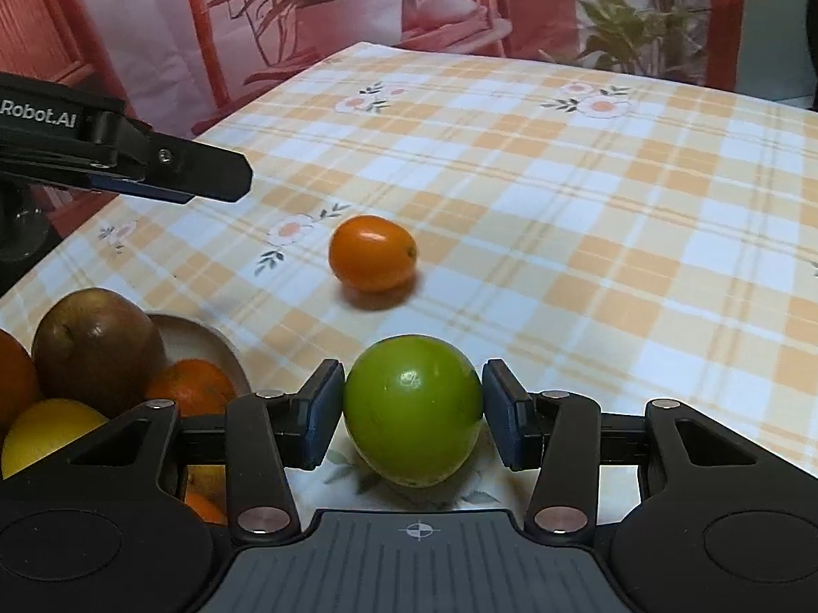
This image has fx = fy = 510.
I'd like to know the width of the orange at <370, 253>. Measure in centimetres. about 4 centimetres
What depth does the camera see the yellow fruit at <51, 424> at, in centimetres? about 14 centimetres
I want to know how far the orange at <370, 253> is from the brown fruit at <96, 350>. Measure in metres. about 0.13 metres
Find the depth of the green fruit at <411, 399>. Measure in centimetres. about 13 centimetres
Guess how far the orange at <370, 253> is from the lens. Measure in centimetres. about 22 centimetres
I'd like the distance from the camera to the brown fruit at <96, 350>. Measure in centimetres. about 17 centimetres
